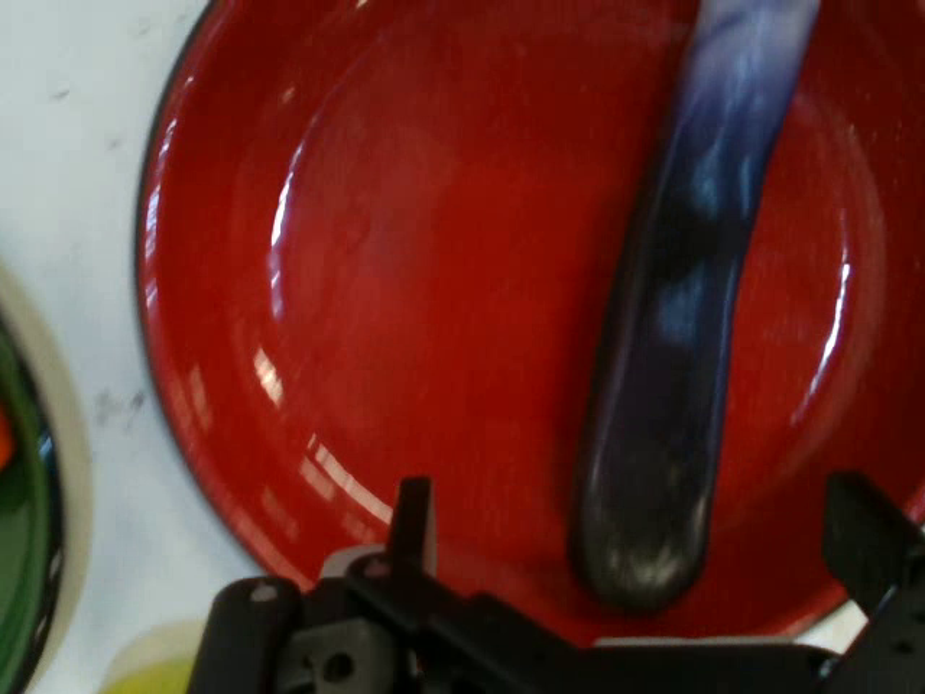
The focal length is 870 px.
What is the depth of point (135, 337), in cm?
29.5
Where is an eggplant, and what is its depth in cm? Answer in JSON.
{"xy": [678, 333], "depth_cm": 24.9}
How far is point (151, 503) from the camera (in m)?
0.299
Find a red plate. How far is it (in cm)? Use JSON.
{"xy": [217, 289], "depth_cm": 27.1}
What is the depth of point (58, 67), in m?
0.291
